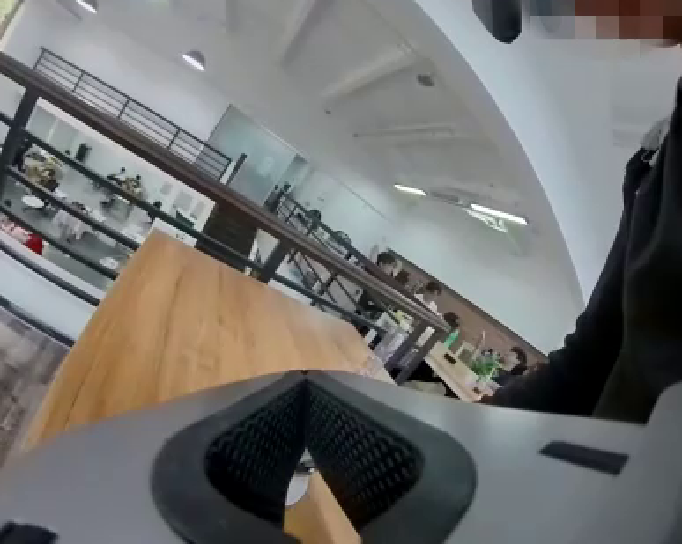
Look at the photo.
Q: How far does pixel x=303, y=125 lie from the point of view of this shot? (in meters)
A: About 4.588 meters from the camera.
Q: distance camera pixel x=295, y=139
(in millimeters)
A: Roughly 4669 millimeters from the viewpoint.
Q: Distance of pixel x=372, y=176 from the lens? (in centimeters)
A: About 532.1 centimeters.
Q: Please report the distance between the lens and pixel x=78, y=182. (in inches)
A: The camera is 155.3 inches from pixel x=78, y=182.
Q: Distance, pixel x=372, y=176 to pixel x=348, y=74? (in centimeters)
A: That's roughly 225.1 centimeters.
